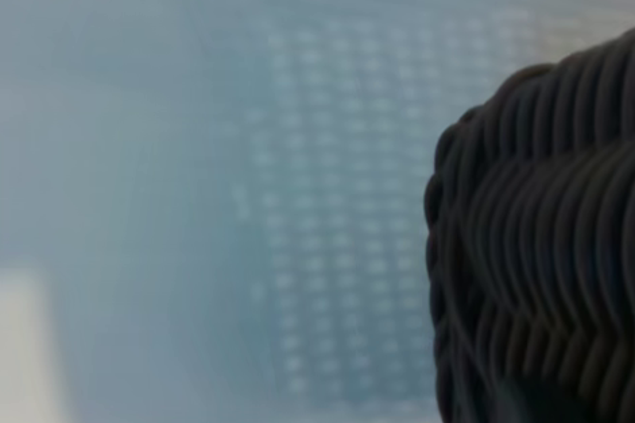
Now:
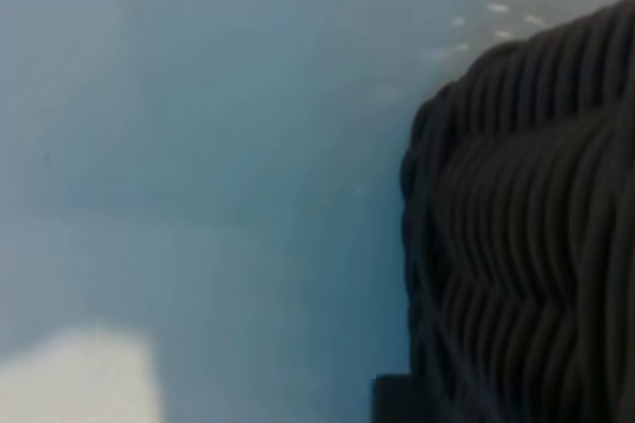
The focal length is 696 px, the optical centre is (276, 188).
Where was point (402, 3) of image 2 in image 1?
[391, 17]
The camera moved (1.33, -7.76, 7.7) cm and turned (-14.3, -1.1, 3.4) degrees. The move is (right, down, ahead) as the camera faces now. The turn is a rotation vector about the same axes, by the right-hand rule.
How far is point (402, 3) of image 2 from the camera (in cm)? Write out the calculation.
In image 1: (391, 17)
Lens distortion: small
Without the rotation = (391, 17) rotated by (14.3, 1.1, -3.4) degrees = (400, -193)
Parallax in y = -193 − 3 = -196 px
Pixels from centre = -193 − 188 = -381 px
Depth = (focal length × move down − pixels from centre × move ahead) / parallax = (696 × (-7.76) − (-381) × 7.7) / (-196) = (-5400.96 − (-2933.7)) / (-196) = -2467.26 / (-196) = 12.6 cm
